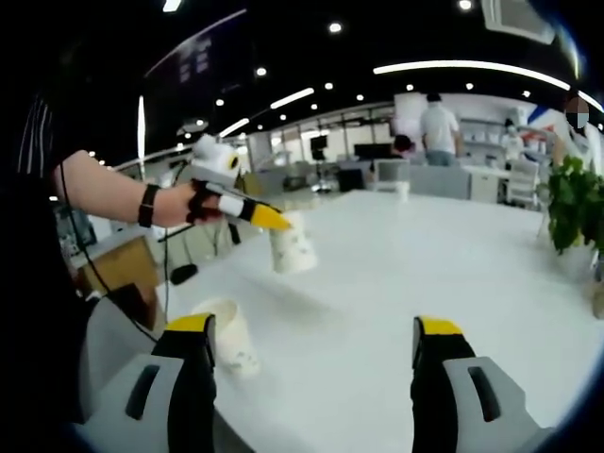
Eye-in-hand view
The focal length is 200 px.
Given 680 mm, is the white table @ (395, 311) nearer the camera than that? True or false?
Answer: true
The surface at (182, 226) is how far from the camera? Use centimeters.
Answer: 51
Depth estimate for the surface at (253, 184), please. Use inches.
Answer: 191
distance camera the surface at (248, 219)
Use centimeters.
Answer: 26
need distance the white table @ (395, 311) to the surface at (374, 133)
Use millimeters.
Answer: 5367
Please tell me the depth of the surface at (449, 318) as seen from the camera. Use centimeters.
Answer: 26
